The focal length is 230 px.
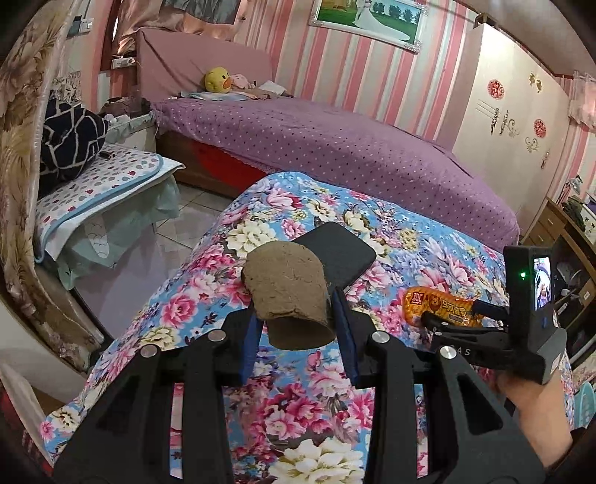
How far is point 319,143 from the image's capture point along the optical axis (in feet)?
2.810

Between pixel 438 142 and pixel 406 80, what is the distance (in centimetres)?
82.8

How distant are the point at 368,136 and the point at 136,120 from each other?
116.5 centimetres

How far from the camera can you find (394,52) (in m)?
1.825

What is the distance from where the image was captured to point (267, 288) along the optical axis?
10.5 cm

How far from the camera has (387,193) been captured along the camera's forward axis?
0.876 m

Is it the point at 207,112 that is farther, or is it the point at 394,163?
the point at 207,112

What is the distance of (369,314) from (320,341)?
11.7 centimetres

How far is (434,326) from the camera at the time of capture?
0.190 meters

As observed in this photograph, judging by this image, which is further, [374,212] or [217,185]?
[217,185]

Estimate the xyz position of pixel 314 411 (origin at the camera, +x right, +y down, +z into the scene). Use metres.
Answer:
(0.012, 0.127, 0.132)

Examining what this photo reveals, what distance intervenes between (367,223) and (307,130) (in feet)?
2.324

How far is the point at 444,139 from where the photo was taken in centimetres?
201.8

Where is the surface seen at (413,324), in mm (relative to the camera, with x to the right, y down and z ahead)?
(124, 94, 213)

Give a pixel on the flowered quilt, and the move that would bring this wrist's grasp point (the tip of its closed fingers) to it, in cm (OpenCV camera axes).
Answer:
(283, 410), offset (-1.0, 8.7, -0.2)

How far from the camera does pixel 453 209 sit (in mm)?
818

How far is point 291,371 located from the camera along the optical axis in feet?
0.508

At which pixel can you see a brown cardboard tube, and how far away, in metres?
(289, 294), 0.101 metres

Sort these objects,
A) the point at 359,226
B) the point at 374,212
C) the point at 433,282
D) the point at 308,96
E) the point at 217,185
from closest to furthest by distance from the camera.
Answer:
1. the point at 433,282
2. the point at 359,226
3. the point at 374,212
4. the point at 217,185
5. the point at 308,96
